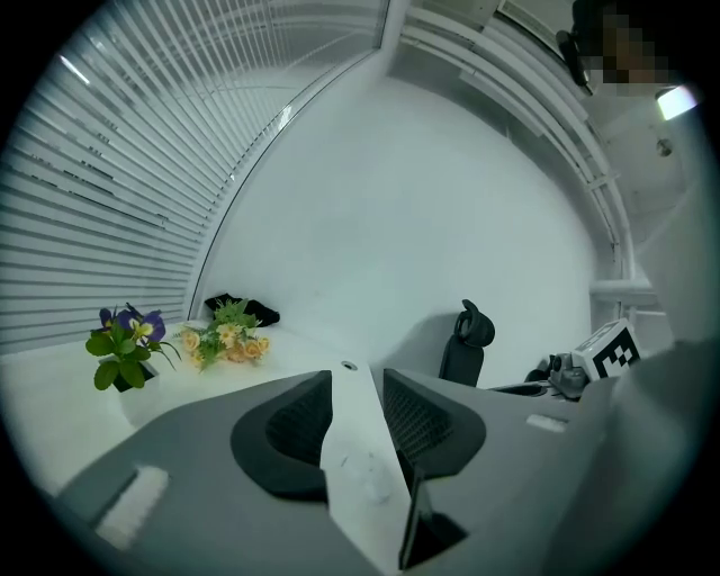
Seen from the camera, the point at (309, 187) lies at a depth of 71 centimetres.
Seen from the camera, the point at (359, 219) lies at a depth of 73 centimetres.
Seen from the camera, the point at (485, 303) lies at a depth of 78 centimetres.
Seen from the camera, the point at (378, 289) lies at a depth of 73 centimetres.
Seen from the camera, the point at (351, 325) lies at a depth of 71 centimetres.
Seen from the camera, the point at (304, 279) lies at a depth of 70 centimetres.
